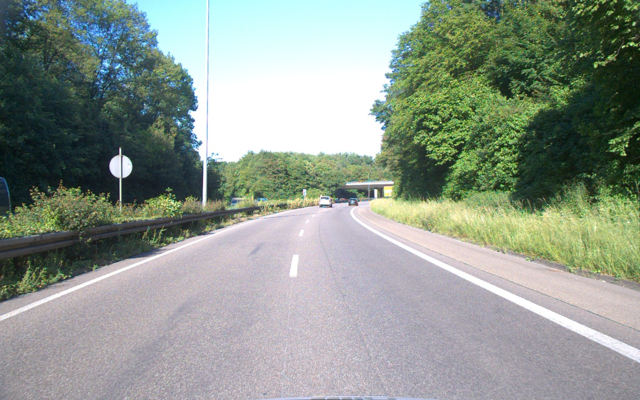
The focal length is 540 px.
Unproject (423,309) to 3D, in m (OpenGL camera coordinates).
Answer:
(1.41, -1.54, -7.72)

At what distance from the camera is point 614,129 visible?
16959 millimetres

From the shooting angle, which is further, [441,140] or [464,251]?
[441,140]

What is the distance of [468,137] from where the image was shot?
3430 centimetres

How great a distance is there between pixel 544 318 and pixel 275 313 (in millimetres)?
3614

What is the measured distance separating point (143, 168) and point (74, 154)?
1498 centimetres

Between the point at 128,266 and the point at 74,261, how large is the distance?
3.61 feet

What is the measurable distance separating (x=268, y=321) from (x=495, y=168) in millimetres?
24227

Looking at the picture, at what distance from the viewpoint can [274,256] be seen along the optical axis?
47.2 feet

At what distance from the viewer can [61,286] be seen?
908cm

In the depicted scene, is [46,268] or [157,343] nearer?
[157,343]

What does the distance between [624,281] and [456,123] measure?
26.5m

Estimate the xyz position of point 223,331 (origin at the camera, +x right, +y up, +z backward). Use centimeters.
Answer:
(-118, -149, -622)

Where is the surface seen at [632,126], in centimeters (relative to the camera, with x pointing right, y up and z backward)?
(967, 210, -1693)

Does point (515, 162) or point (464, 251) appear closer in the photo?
point (464, 251)

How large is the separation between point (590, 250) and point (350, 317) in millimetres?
8180

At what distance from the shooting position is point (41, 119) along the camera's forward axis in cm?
4141

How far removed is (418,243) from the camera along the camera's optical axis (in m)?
19.8

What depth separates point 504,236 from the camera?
1810 centimetres

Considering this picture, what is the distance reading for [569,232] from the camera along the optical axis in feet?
44.5

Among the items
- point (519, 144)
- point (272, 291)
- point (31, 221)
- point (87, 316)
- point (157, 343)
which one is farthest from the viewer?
point (519, 144)

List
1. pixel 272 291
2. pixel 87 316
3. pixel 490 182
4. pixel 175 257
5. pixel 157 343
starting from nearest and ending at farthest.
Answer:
pixel 157 343, pixel 87 316, pixel 272 291, pixel 175 257, pixel 490 182

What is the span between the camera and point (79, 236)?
11.5 m
